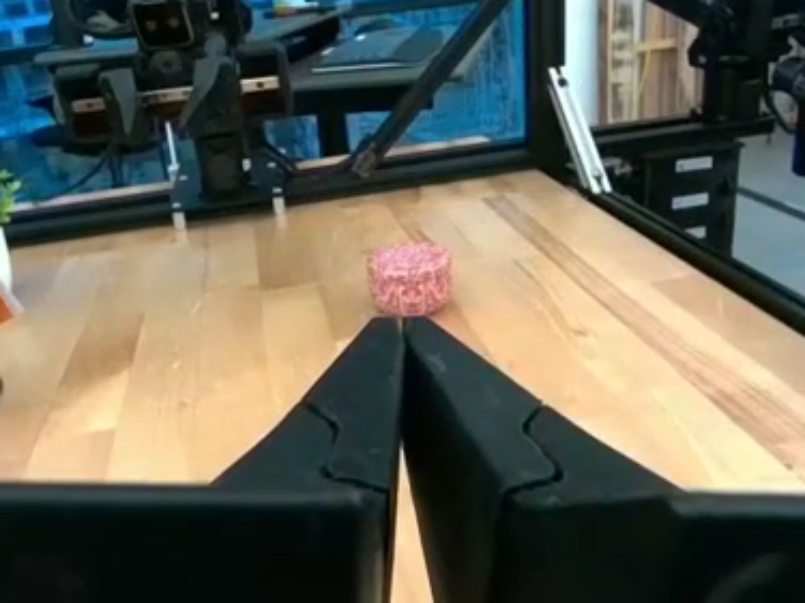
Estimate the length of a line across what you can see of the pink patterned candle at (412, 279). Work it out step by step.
Actual size: about 5.8 cm
Edge pixels: (370, 283), (451, 277)
Size in the image = sqrt((451 - 370)^2 + (283 - 277)^2) = 81 px
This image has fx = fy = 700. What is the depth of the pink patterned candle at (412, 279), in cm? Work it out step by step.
Depth = focal length * actual size / size in the image = 700 * 5.8 / 81 = 50.1 cm
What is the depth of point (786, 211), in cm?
284.2
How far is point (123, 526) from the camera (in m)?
0.035
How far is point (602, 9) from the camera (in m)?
3.472
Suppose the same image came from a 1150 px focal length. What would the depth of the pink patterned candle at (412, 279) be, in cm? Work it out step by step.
Depth = focal length * actual size / size in the image = 1150 * 5.8 / 81 = 82.3 cm
